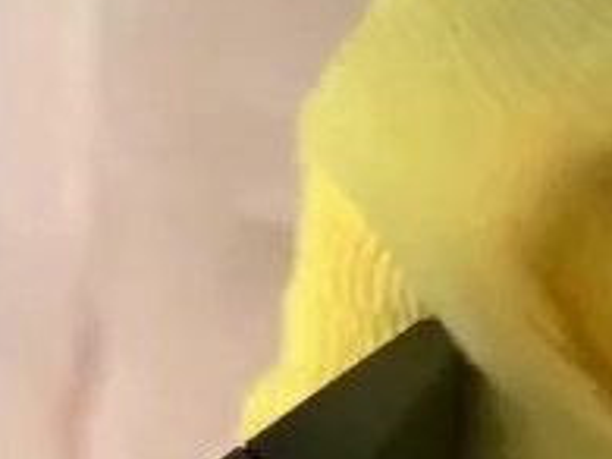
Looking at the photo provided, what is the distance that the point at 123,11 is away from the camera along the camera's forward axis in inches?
6.53

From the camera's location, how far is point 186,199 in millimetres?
163

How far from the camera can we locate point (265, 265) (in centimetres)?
15.6

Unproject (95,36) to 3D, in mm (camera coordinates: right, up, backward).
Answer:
(-31, 30, -169)

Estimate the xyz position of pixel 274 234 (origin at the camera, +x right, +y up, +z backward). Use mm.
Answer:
(-4, -1, -155)

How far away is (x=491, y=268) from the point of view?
0.084 meters

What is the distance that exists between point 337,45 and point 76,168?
5.0cm

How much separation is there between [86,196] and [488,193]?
0.100m

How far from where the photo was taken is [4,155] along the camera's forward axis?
18.2 cm

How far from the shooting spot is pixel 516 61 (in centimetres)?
8.8

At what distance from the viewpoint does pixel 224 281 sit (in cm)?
16.0

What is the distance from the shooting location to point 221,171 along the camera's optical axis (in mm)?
159

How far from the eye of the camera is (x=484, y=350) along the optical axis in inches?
3.41

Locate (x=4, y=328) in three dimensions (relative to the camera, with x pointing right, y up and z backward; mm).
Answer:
(-47, -16, -185)
